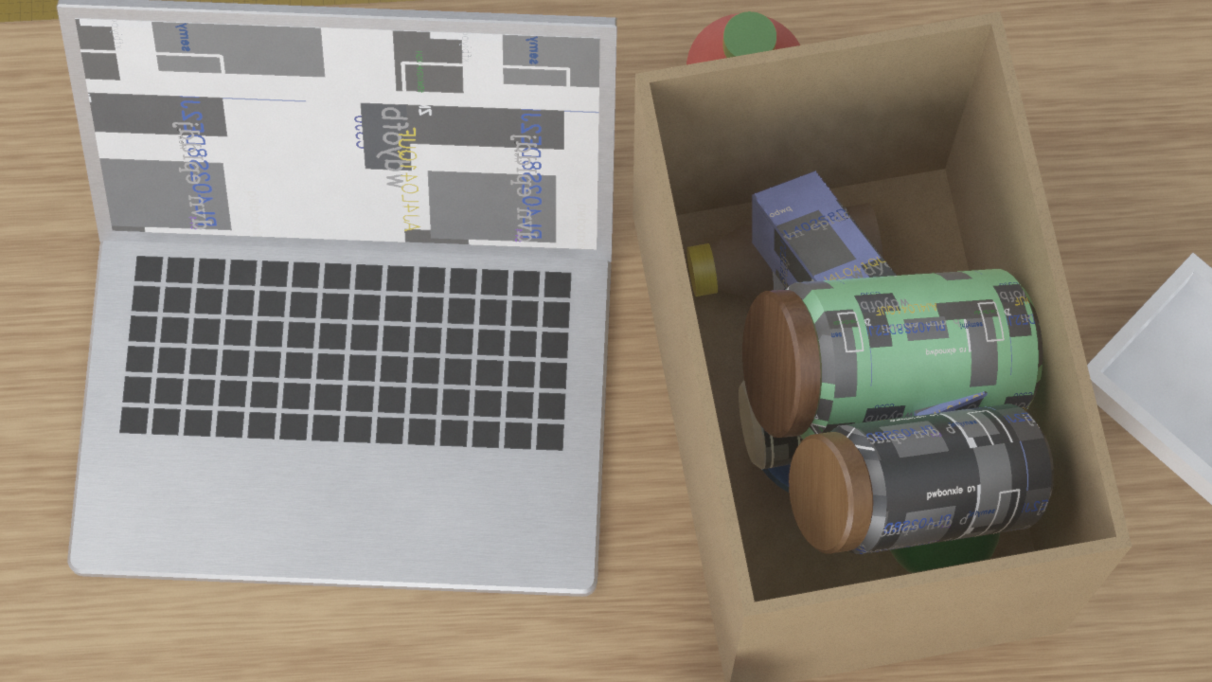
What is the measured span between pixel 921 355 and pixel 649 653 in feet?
0.88

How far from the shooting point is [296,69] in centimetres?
154.7

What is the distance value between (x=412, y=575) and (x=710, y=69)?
353mm

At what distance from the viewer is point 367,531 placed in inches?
63.25

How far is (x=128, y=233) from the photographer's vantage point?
1.66 m

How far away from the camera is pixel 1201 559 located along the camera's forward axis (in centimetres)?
161.2

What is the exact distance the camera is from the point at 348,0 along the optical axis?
8.065 feet

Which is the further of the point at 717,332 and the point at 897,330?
the point at 717,332

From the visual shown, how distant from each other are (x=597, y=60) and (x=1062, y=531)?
1.209 feet

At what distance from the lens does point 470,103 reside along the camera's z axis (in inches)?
61.49

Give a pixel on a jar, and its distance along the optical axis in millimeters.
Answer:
[920,479], 1401 millimeters

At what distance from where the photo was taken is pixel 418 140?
1586mm

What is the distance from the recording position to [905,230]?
167.1cm

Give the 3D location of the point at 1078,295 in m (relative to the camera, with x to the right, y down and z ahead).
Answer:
(0.286, -0.028, 1.661)

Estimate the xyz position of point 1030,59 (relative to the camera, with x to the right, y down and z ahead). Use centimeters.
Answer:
(26.4, -17.5, 170.8)

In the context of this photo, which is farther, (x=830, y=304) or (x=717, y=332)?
(x=717, y=332)

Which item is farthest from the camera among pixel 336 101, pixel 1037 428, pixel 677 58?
pixel 677 58

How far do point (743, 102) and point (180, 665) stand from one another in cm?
46.2
